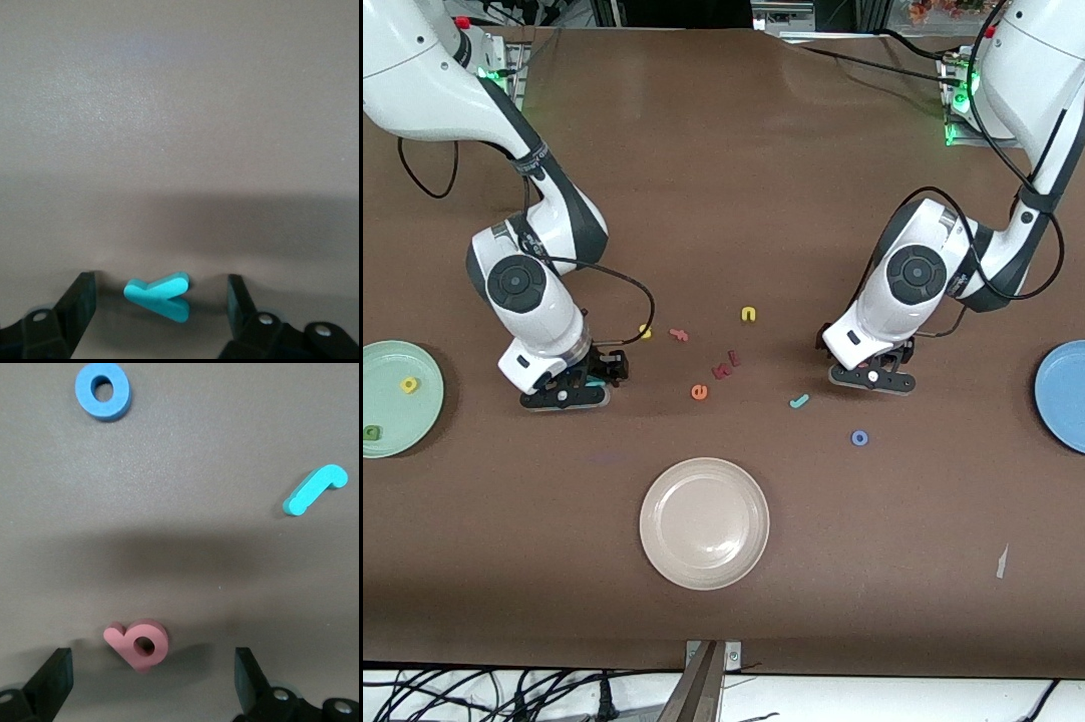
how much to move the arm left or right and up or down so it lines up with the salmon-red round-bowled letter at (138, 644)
left 8 mm, up 9 mm
